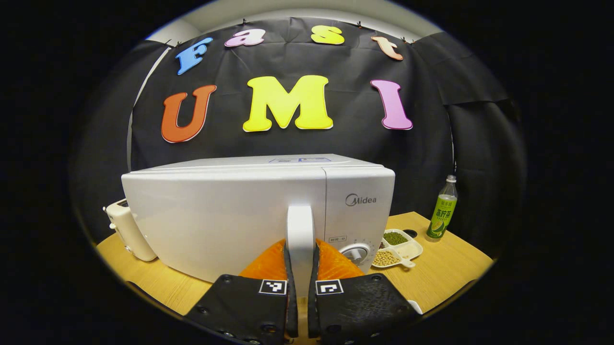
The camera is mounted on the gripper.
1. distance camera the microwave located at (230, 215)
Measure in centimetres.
Around 12.7 cm
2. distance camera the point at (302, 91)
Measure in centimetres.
Around 52.9 cm
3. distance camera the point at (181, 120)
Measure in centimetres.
Around 45.2 cm
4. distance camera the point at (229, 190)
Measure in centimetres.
Around 12.4 cm
